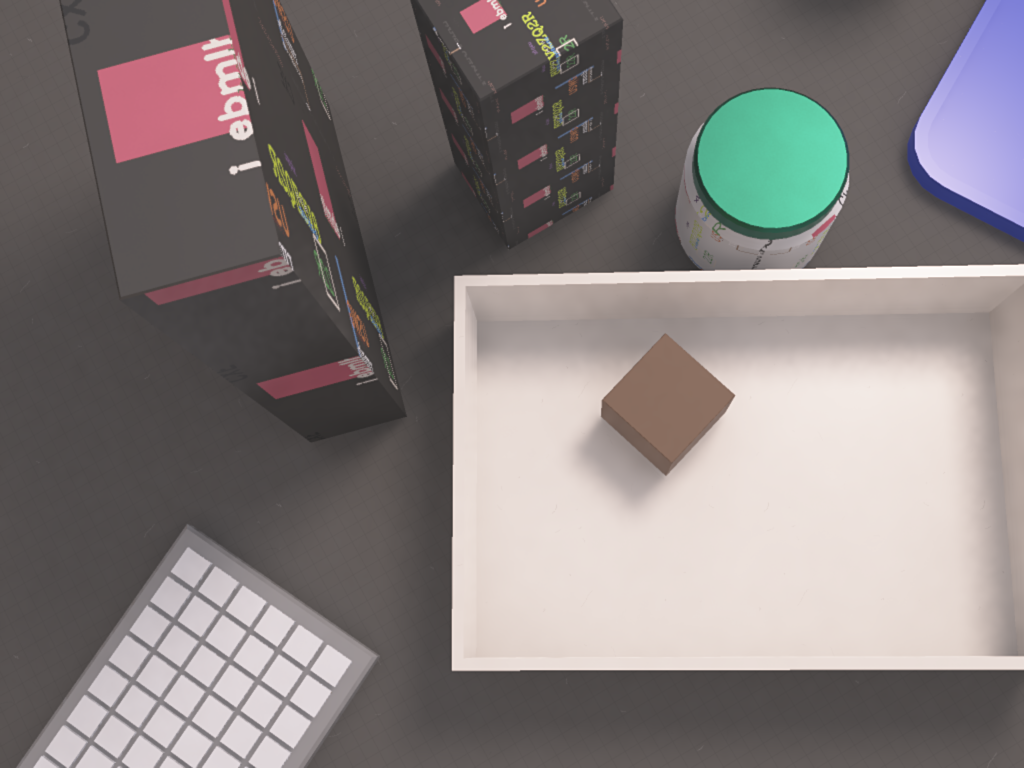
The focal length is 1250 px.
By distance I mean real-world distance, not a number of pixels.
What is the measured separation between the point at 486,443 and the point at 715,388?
13.5cm

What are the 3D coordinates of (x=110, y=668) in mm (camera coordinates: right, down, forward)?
(-217, 154, 677)

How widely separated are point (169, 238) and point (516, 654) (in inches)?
13.52

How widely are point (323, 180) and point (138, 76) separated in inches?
7.04

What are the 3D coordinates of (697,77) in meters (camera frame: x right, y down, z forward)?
(0.111, -0.183, 0.745)

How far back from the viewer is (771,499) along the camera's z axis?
2.259 ft

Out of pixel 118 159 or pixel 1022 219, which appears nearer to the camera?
pixel 118 159

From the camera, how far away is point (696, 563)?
2.243 ft

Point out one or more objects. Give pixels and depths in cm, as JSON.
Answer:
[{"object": "cube", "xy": [665, 404], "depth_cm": 65.3}, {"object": "box", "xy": [527, 102], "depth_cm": 55.9}]

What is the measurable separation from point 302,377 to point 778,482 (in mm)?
276

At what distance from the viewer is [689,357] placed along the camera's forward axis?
25.88 inches

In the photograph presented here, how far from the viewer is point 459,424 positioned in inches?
24.96

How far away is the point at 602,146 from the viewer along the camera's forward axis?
0.660 m

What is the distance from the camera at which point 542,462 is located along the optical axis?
700 millimetres

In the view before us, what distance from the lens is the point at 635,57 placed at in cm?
75.0

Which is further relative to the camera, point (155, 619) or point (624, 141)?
point (624, 141)

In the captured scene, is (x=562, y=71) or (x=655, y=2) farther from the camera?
(x=655, y=2)

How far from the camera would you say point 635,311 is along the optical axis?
69.9cm
